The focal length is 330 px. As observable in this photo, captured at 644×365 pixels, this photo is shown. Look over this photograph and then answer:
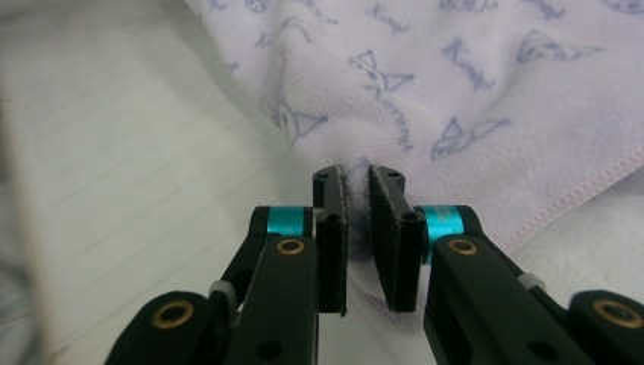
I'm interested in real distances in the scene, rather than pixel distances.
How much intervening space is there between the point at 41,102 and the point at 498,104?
0.948 feet

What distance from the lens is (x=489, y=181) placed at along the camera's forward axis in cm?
11.8

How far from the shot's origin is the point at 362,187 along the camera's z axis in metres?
0.116

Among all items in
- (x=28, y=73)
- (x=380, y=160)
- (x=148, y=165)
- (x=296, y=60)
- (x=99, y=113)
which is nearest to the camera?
(x=380, y=160)

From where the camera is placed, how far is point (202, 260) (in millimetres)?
153

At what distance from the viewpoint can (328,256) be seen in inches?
2.98

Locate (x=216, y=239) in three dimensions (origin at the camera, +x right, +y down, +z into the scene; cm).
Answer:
(-5.0, 2.7, 15.8)

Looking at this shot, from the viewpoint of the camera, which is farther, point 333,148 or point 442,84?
point 442,84

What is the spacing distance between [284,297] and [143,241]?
13.6cm

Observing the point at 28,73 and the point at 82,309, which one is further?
the point at 28,73

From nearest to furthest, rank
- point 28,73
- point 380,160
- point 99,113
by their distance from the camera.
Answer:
point 380,160
point 99,113
point 28,73

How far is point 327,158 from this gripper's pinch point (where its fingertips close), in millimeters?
25

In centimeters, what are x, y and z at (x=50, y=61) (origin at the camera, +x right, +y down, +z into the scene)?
(-21.0, -9.3, 25.4)

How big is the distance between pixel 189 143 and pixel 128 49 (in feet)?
0.389

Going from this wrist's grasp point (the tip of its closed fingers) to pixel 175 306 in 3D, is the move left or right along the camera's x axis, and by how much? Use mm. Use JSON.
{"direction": "left", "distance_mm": 34}

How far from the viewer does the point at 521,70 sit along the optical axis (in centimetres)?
15.5

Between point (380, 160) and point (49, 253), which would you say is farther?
point (49, 253)

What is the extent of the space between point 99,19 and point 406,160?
0.964ft

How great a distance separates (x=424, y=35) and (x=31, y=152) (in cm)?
24.7

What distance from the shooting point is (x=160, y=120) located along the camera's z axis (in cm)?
20.4

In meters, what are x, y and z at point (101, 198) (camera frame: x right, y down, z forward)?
(-0.121, 0.009, 0.180)

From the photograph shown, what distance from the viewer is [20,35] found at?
10.98 inches

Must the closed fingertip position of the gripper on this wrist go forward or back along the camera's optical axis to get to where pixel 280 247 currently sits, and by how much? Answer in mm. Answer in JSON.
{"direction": "back", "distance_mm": 47}

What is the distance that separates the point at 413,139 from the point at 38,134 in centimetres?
23.6

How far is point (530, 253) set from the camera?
0.437 ft

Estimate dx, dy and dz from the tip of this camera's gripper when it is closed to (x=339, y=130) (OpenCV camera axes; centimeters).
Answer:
(-0.2, -2.8, 2.2)

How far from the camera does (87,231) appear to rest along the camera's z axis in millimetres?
170
